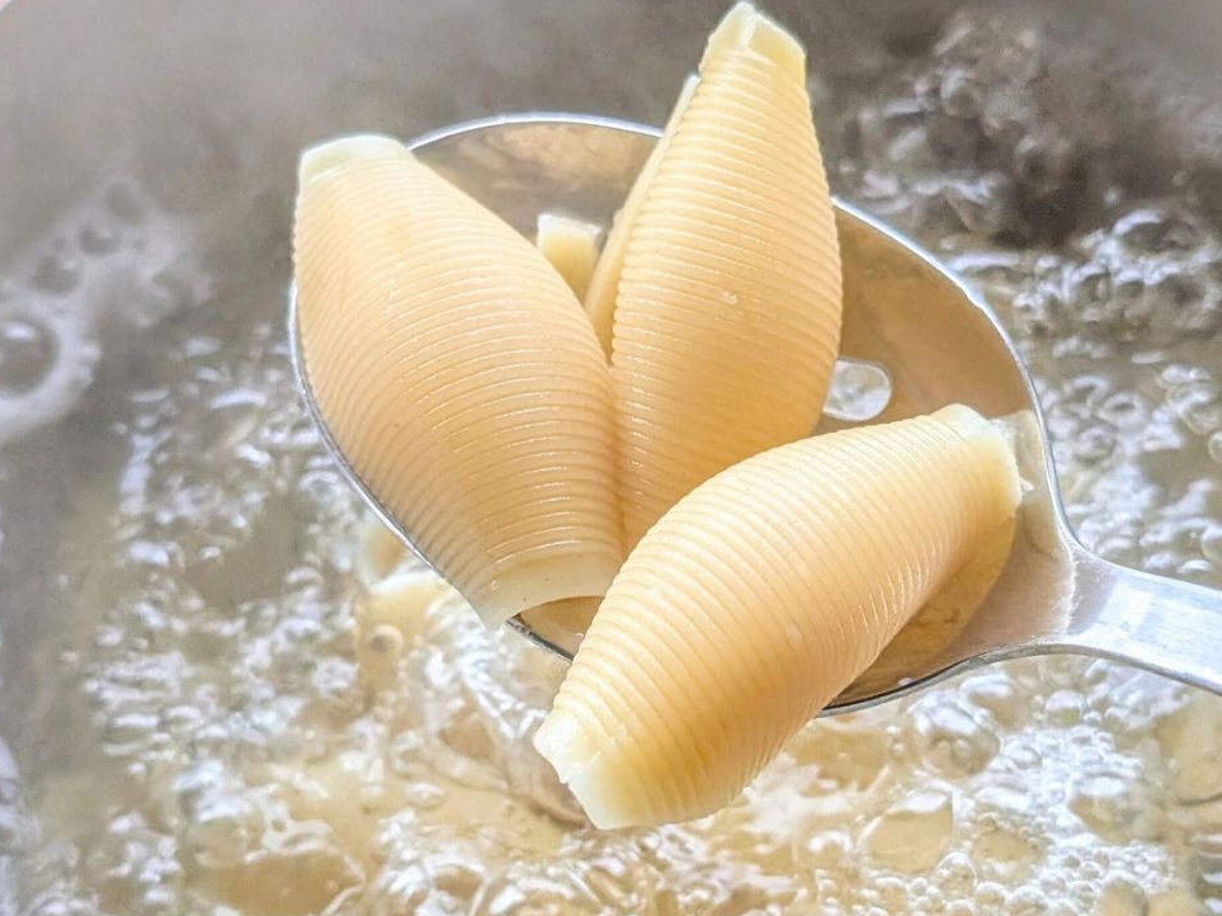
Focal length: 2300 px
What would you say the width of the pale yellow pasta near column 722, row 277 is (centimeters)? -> Roughly 2.3 cm
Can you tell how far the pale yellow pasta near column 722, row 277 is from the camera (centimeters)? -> Roughly 22.2 cm
